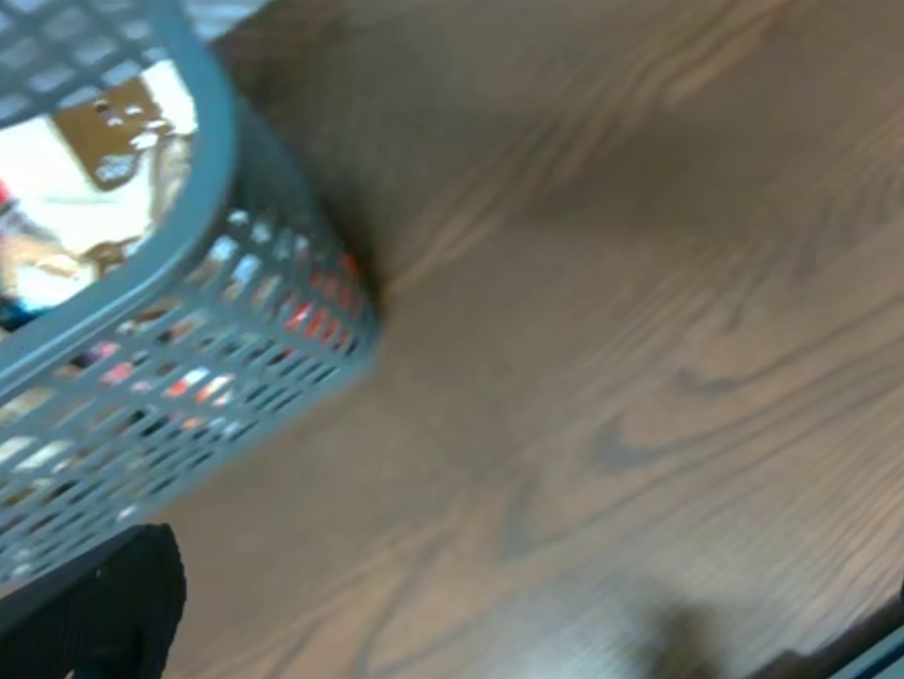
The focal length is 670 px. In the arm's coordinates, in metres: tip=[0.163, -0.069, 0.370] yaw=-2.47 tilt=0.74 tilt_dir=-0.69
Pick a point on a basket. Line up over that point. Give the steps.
Basket: at (54, 444)
Going straight down, the gripper lands at: (650, 547)
Error right in the image ≈ -0.302 m
Error up in the image ≈ 0.049 m
Image right, in the arm's axes = (cos(yaw), sin(yaw)) = (cos(-2.47), sin(-2.47)) = (-0.783, -0.622)
Image up, in the arm's axes = (-sin(yaw), cos(yaw)) = (0.622, -0.783)
Move = error right × image right + error up × image up = -0.302 × (-0.783, -0.622) + 0.049 × (0.622, -0.783) = (0.267, 0.149) m
Goal = tip + move = (0.163, -0.069) + (0.267, 0.149) = (0.430, 0.080) m
Distance to move = √(0.267² + 0.149²) = 0.306 m
Lined up before moving (within 0.02 m)? 0.306 ≥ 0.02, so no
